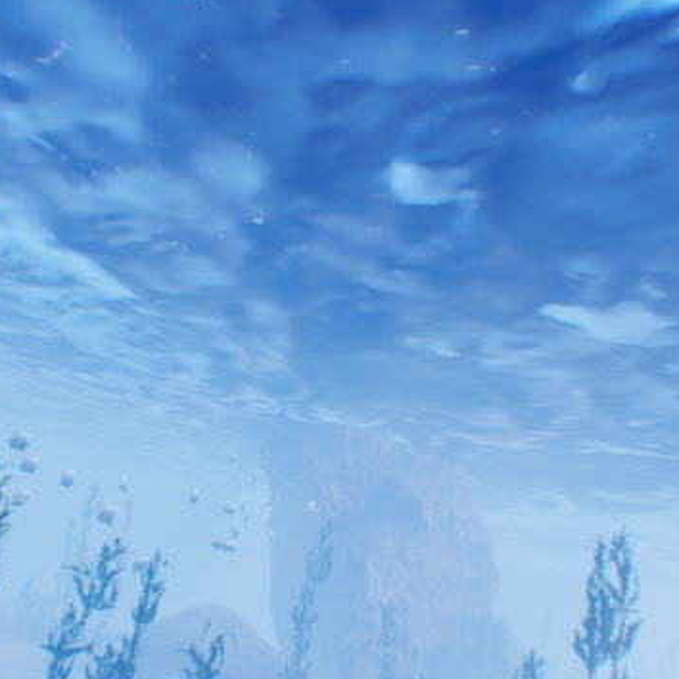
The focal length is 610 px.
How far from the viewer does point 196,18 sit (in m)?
9.25

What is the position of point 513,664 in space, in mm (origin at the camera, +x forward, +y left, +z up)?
(27534, -8151, -15373)

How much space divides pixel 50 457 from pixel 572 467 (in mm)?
54335

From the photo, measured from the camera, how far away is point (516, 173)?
36.2ft

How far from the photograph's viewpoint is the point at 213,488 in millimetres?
59302

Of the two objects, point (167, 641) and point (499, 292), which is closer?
point (499, 292)

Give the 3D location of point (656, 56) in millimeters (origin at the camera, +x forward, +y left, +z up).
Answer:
(8733, -3899, 3400)

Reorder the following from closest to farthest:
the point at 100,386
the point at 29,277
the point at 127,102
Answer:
the point at 127,102 → the point at 29,277 → the point at 100,386

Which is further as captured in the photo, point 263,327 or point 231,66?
point 263,327

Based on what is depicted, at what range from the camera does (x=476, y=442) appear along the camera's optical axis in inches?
1034

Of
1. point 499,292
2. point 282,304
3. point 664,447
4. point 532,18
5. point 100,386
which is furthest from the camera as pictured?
point 100,386

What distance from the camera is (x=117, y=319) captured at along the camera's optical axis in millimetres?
20529

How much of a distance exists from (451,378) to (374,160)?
402 inches

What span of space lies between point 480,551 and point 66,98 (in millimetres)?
25154

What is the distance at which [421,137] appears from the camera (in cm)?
1063

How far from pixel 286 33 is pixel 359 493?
21.1m

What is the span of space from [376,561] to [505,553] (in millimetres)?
42979

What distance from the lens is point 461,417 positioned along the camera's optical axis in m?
23.5

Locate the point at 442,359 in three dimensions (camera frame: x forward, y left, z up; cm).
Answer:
(1876, -299, -75)

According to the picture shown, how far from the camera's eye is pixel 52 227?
50.7ft

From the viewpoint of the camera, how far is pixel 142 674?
2410cm

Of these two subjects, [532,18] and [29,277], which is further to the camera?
[29,277]

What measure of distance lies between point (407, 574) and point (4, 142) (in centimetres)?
2130
